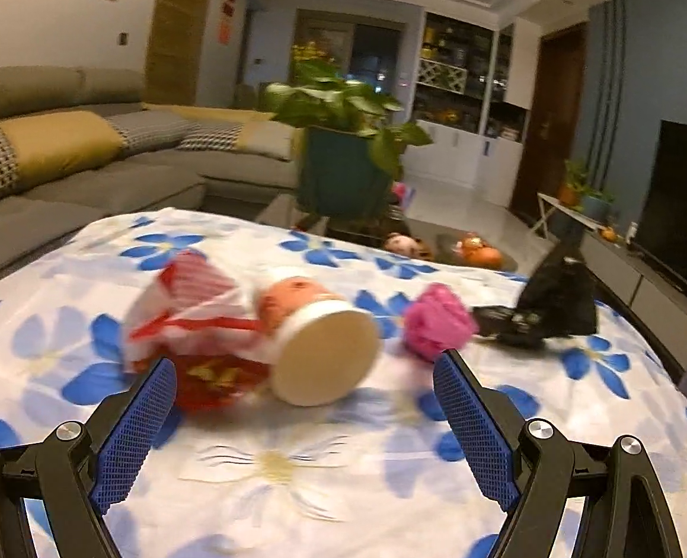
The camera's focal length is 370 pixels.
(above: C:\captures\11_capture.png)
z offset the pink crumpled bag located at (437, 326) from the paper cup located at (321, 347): 0.059 m
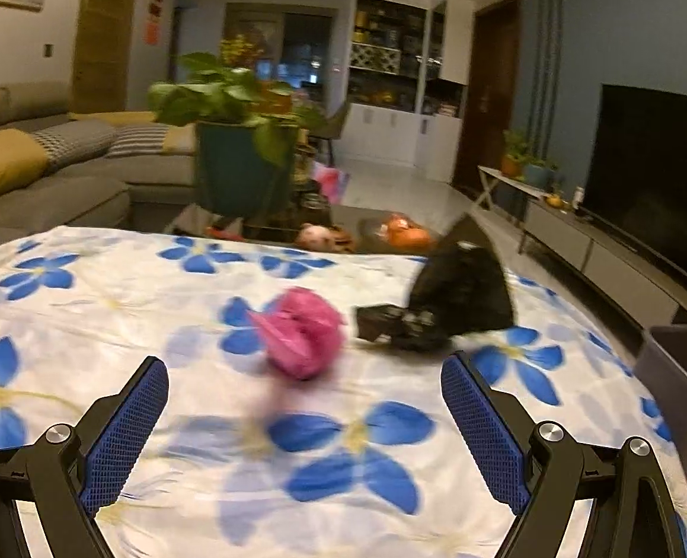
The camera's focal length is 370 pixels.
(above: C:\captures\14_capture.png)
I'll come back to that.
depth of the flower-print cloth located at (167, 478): 0.157 m
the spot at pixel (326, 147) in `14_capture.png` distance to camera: 3.870 m
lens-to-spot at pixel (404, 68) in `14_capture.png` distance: 4.269 m
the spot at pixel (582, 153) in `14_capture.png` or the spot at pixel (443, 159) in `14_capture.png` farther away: the spot at pixel (443, 159) in `14_capture.png`
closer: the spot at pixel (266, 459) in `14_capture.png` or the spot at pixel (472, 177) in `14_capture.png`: the spot at pixel (266, 459) in `14_capture.png`
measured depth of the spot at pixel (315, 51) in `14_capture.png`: 4.194 m
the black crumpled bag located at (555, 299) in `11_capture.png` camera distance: 0.286 m
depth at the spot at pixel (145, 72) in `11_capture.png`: 2.087 m
